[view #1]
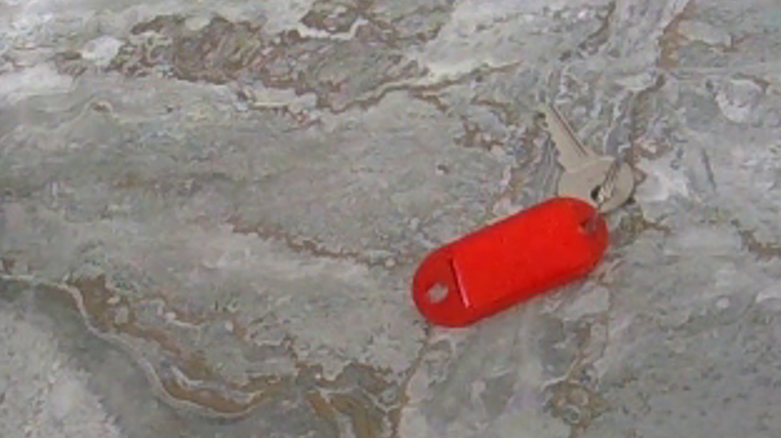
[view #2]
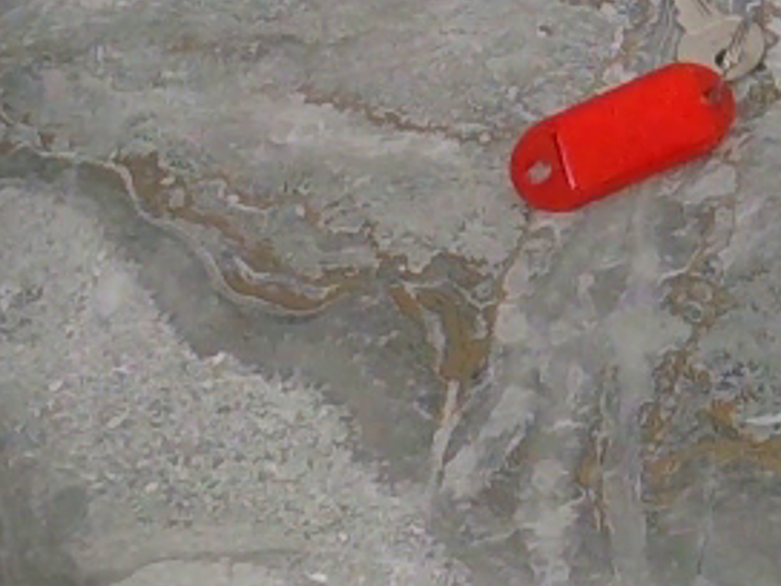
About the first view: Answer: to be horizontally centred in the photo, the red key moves left.
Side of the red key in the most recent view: right.
